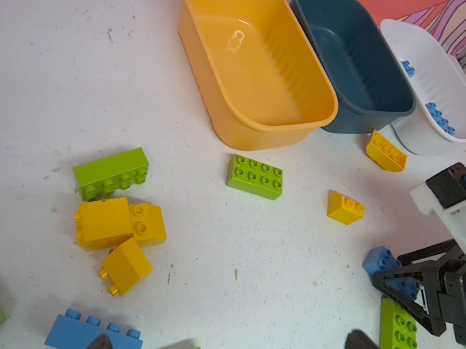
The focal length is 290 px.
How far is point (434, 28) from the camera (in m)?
0.701
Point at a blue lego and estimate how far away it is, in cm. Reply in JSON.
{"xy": [378, 262], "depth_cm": 34.6}
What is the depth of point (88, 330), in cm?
21.2
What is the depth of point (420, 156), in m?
0.503
